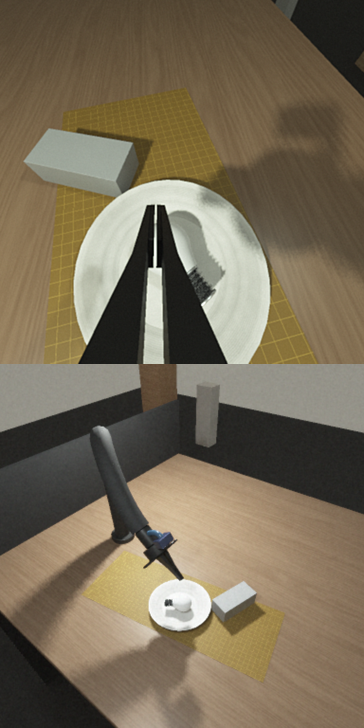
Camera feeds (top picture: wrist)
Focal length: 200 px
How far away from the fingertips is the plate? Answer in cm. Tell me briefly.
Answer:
13.7 centimetres.
